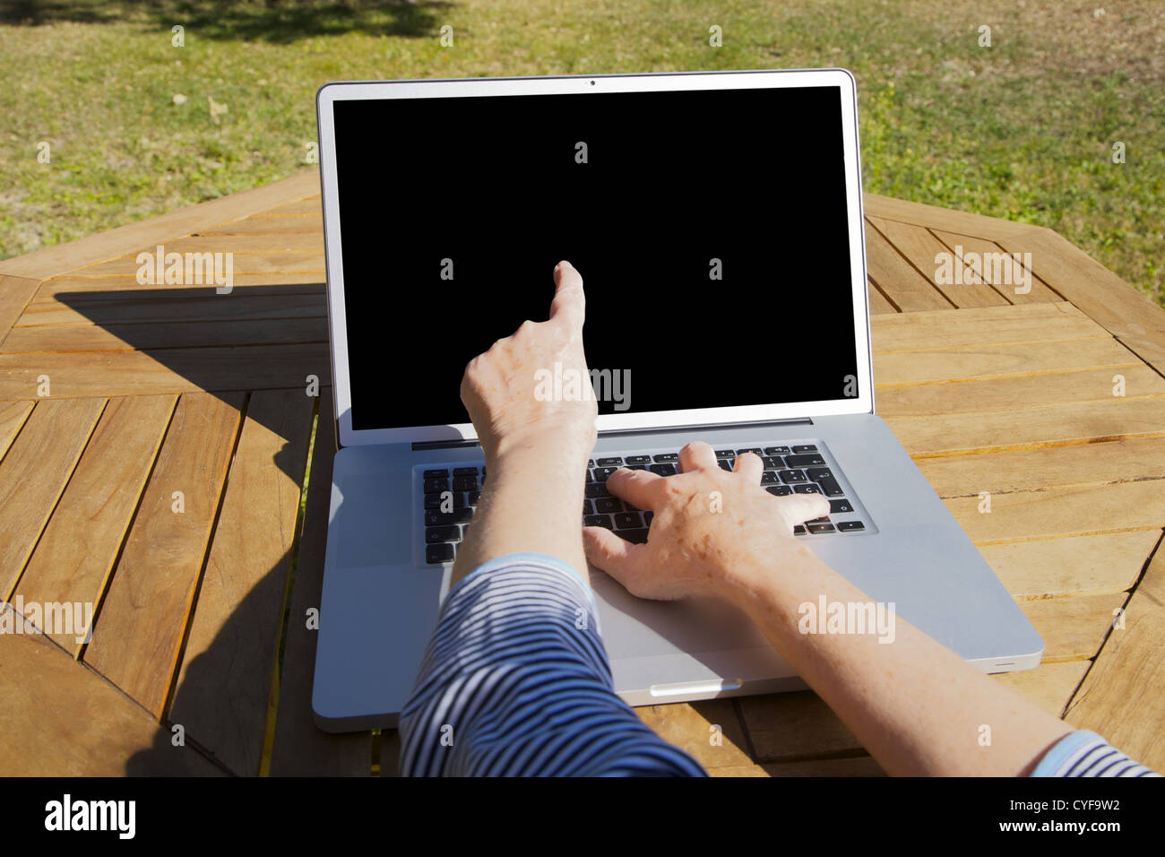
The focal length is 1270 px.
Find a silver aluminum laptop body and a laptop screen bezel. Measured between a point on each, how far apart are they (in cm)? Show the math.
Silver aluminum laptop body: pixel (639, 628), depth ≈ 69.0 cm
Laptop screen bezel: pixel (591, 88), depth ≈ 86.9 cm
Difference in the image plane ≈ 34.4 cm
Depth difference = 86.9 - 69.0 = 17.9 cm
Distance = √(difference in the image plane² + depth difference²) = √(34.4² + 17.9²) = 38.8 cm
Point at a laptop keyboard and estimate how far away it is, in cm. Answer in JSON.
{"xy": [630, 520], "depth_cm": 76.9}
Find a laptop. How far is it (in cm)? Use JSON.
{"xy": [662, 355], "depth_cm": 87.4}
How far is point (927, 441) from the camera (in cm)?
90.7
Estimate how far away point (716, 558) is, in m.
0.69
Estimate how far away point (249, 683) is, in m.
0.68
